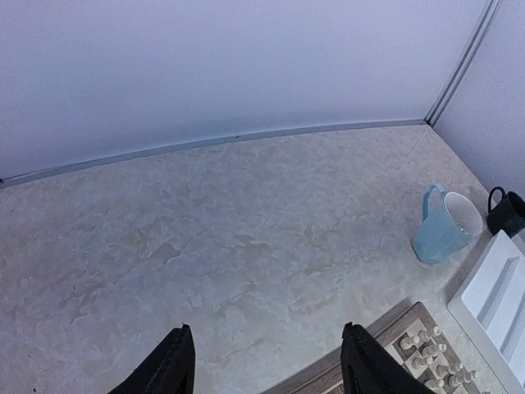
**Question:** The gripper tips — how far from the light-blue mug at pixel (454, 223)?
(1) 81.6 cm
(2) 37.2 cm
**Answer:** (2)

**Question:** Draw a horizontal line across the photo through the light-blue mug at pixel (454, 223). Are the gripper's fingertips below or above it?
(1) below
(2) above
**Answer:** (1)

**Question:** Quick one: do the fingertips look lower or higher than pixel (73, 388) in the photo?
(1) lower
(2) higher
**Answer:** (2)

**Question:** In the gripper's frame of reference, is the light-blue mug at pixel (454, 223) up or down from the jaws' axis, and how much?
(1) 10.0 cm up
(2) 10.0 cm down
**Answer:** (2)

